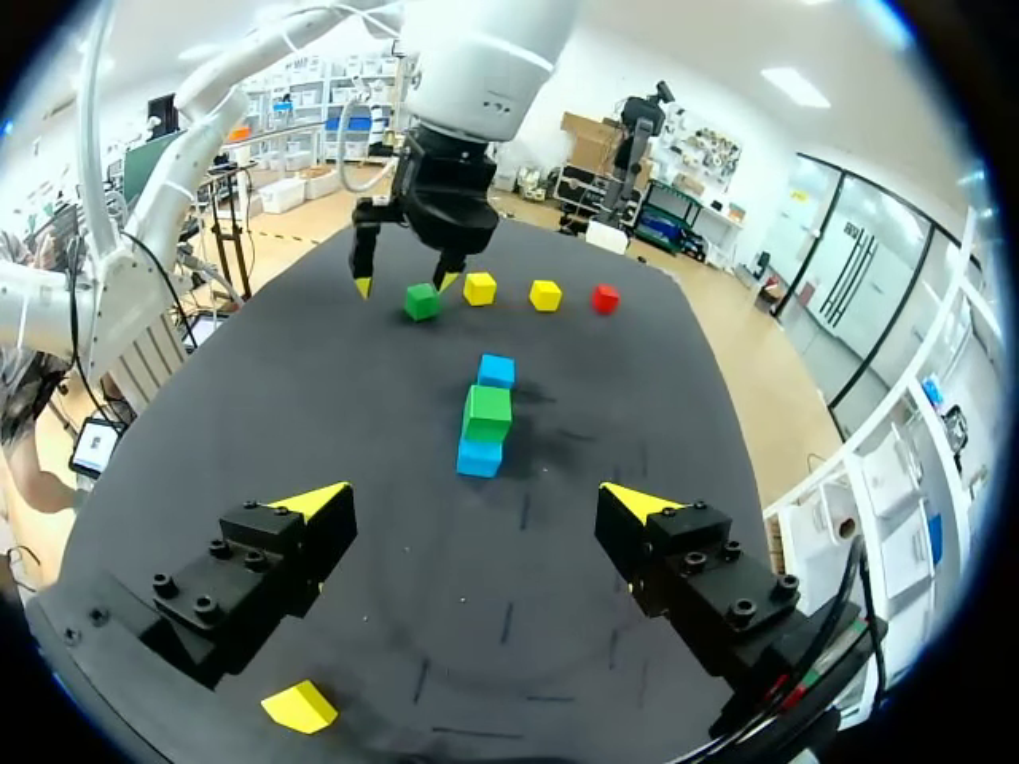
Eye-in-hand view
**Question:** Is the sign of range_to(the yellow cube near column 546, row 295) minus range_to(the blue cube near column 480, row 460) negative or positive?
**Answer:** Positive

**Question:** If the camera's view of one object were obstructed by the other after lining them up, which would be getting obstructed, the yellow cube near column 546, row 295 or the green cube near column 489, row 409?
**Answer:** The yellow cube

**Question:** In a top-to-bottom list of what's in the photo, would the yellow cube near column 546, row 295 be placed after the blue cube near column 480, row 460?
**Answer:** No

